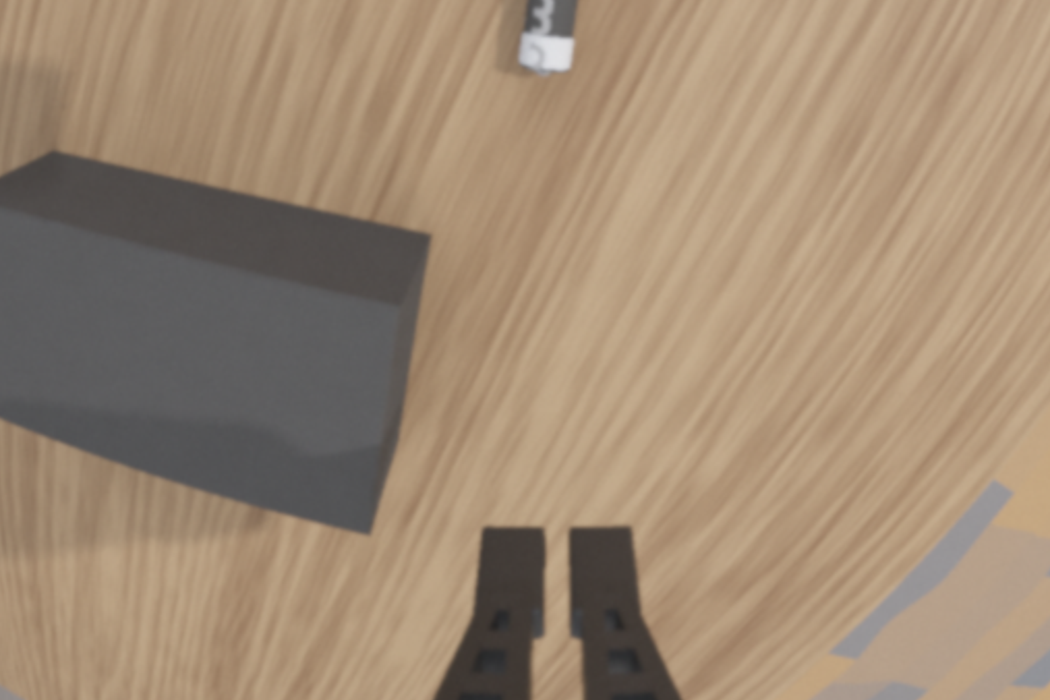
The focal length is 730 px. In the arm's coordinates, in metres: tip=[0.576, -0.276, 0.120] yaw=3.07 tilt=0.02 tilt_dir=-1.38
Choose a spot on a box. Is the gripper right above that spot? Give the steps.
Box: pixel (197, 332)
Spot straight below the gripper: (558, 339)
Error right in the picture: about -0.073 m
Error up in the picture: about 0.023 m
Picture right, in the arm's axes = (cos(yaw), sin(yaw)) = (cos(3.07), sin(3.07)) = (-0.997, 0.072)
Picture up, in the arm's axes = (-sin(yaw), cos(yaw)) = (-0.072, -0.997)
Move = error right * picture right + error up * picture up = -0.073 * (-0.997, 0.072) + 0.023 * (-0.072, -0.997) = (0.071, -0.028) m
New position = tip + move = (0.576, -0.276) + (0.071, -0.028) = (0.647, -0.304) m
Distance to move = sqrt(0.071^2 + (-0.028)^2) = 0.076 m
Lined up (within 0.02 m)? 0.076 >= 0.02, so no
